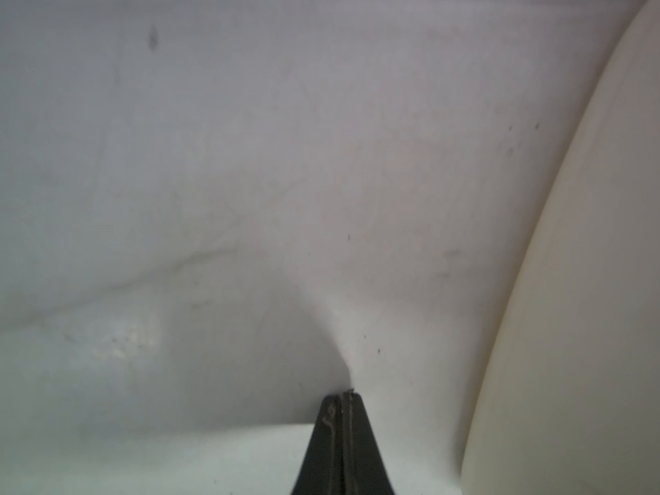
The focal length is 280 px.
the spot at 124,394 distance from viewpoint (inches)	2.8
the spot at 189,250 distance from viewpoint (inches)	2.6
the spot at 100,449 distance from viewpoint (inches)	2.9
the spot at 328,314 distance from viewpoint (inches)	3.2
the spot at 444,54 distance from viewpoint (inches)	2.7
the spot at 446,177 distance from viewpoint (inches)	3.1
